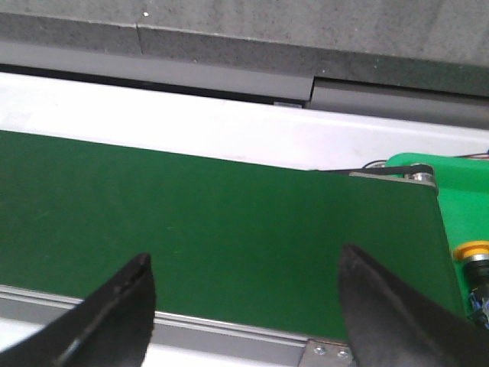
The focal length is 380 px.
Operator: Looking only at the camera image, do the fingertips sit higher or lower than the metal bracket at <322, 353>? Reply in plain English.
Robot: In the camera image, the fingertips appear higher than the metal bracket at <322, 353>.
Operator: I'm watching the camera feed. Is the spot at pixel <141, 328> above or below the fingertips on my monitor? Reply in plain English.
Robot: The spot at pixel <141, 328> appears below the fingertips in the picture.
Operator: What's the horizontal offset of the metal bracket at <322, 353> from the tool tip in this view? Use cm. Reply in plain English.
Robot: I need to move sideways to line up with the metal bracket at <322, 353>, and the move is 5.0 centimetres right.
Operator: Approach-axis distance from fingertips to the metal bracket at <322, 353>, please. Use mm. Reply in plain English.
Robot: The approach-axis offset between the TCP and the metal bracket at <322, 353> is 99 millimetres.
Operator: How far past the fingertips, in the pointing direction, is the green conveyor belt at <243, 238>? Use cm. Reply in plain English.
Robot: Counting only the direction the gripper points, the green conveyor belt at <243, 238> is ahead of the jaw tips by 16.1 centimetres.
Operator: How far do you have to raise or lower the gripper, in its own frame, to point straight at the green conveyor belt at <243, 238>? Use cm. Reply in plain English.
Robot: The gripper's vertical error to the green conveyor belt at <243, 238>, expressed in its own frame, is 8.0 centimetres down.
